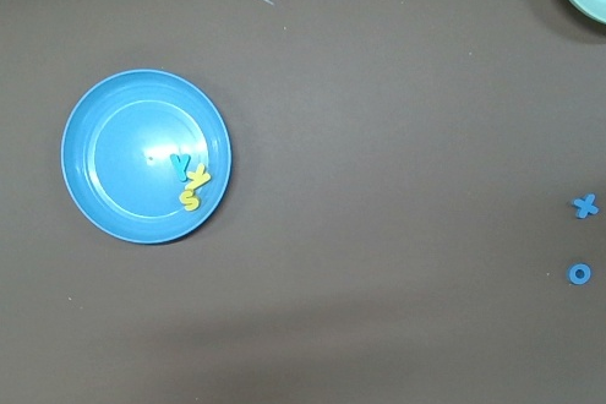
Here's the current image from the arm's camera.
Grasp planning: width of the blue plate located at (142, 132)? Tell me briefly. The true width of the blue plate located at (142, 132) is 19.8 cm.
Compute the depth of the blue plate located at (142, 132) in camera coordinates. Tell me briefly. Measured from the camera, the blue plate located at (142, 132) is 56.1 cm away.
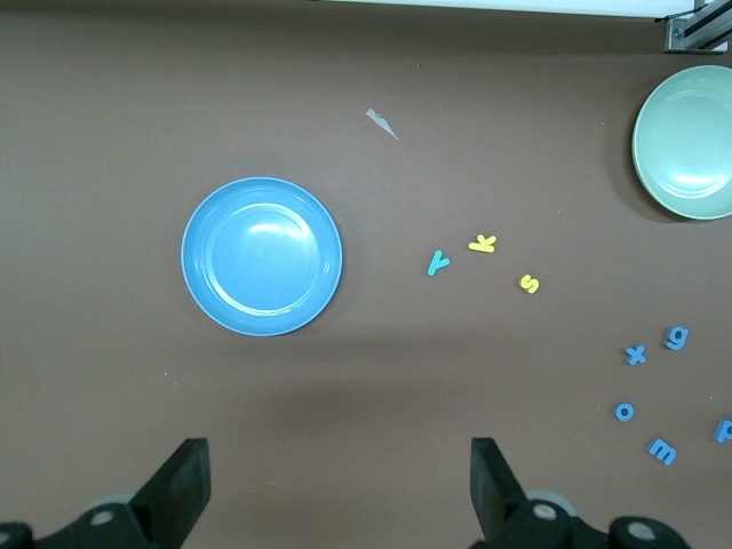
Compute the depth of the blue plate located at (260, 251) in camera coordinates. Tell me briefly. Measured from the camera, the blue plate located at (260, 251) is 56.6 cm away.
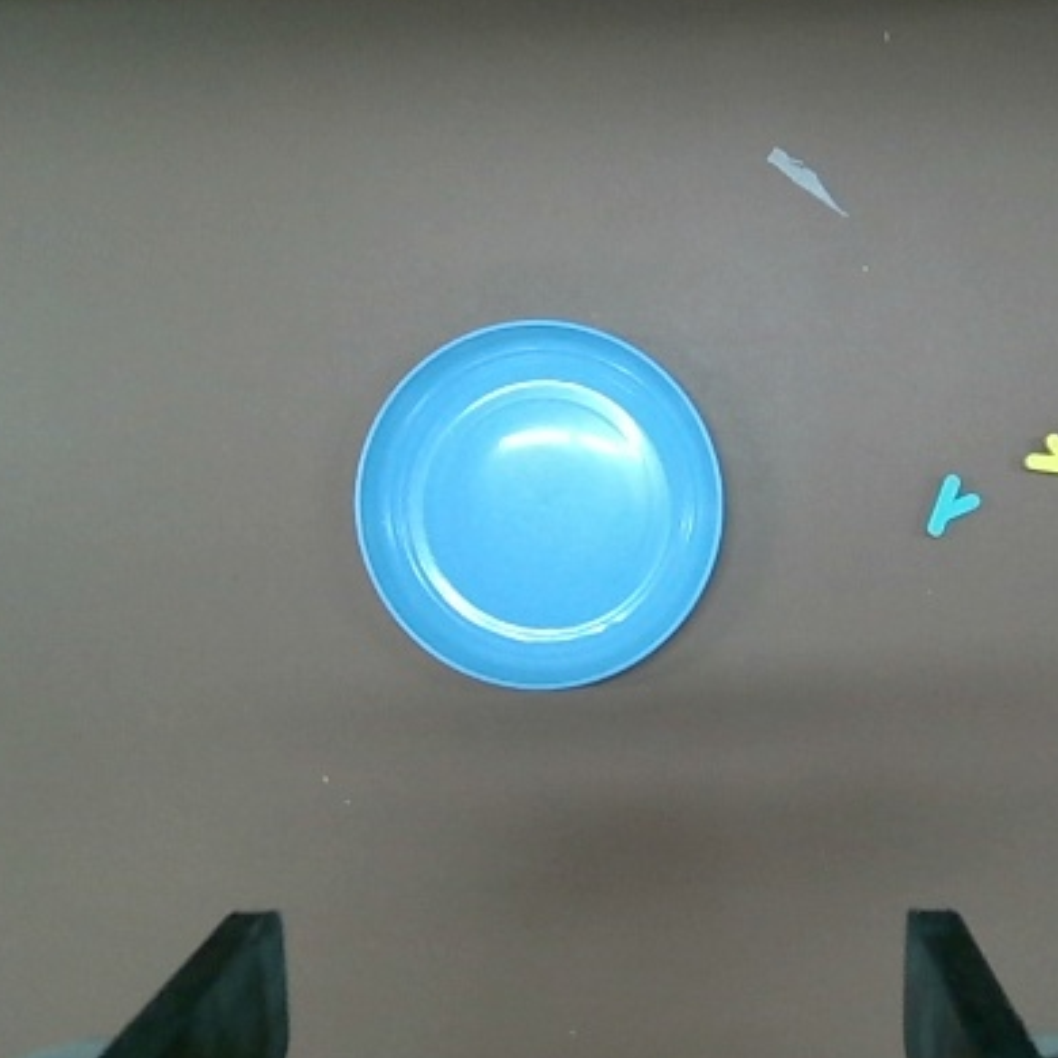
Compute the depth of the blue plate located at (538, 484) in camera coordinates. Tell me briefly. Measured from the camera, the blue plate located at (538, 484) is 58.0 cm away.
